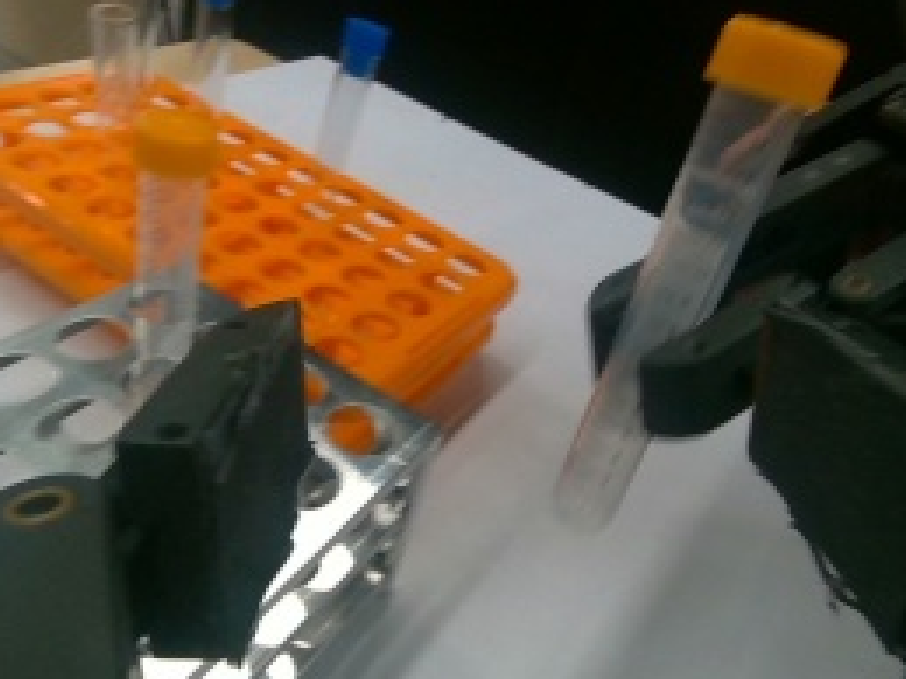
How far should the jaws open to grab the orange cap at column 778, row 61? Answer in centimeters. My estimate is 1.2 centimeters.
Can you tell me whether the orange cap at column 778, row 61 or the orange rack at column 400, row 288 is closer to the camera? Looks like the orange cap.
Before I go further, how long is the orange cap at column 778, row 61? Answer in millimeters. I'd guess 21 millimeters.
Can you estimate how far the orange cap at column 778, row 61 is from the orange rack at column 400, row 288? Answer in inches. Close to 7.3 inches.
